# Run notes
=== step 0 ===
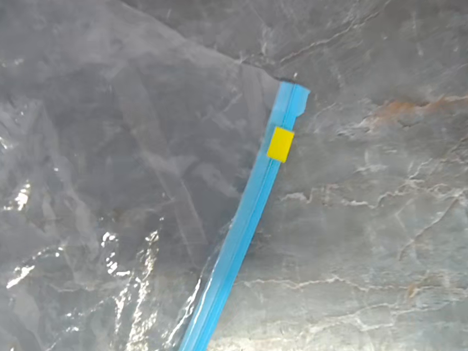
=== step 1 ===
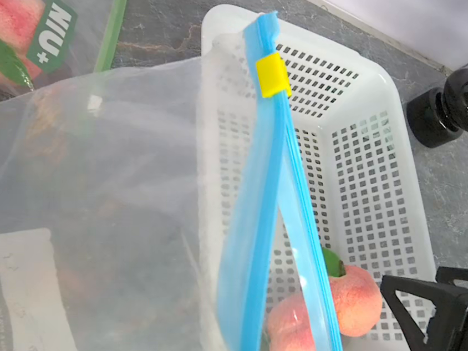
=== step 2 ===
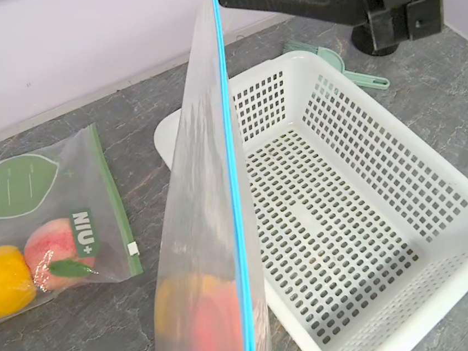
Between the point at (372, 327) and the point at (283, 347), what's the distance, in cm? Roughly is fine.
10
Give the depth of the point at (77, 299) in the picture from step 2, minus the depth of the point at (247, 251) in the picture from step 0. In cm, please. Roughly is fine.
27
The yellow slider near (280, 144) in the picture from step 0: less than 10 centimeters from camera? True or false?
False.
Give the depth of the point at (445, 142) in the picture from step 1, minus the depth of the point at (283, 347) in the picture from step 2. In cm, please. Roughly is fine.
22
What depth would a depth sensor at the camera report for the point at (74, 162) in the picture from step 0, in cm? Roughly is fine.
18
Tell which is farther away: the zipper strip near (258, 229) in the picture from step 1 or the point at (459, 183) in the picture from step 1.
point at (459, 183) in the picture from step 1
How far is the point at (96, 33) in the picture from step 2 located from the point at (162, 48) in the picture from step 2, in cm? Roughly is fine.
12
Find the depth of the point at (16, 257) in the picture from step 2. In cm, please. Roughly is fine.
42
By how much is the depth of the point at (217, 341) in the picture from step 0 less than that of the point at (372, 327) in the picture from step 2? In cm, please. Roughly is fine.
22
